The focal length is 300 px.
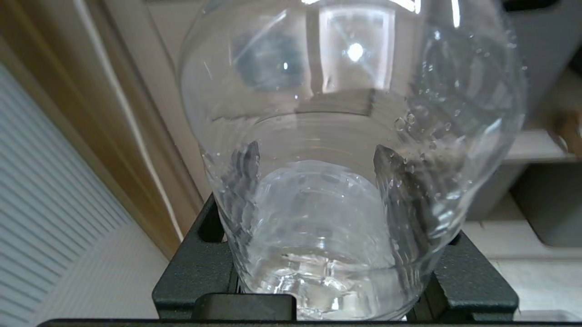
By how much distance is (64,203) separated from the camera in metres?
0.413

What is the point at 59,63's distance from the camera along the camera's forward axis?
14.43 inches

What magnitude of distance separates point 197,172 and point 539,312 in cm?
92.9

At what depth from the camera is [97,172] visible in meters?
0.464

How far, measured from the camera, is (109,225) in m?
0.500

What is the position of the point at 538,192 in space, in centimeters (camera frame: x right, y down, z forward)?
(67.0, 6.6, 79.6)

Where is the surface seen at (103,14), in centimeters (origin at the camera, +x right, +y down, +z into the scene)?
(-23.4, -19.1, 36.3)

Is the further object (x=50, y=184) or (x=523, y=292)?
(x=523, y=292)

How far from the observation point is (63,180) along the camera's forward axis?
40.9 centimetres

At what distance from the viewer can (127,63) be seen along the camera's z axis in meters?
0.407

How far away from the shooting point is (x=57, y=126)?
1.278ft

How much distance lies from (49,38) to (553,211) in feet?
3.530

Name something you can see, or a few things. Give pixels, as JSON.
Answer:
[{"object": "bottle", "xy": [349, 136]}]

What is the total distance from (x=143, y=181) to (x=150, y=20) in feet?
0.926

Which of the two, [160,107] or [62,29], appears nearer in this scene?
[62,29]

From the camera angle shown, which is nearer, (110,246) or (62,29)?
(62,29)

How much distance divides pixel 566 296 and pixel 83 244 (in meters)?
1.131

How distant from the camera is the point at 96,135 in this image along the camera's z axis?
438 mm
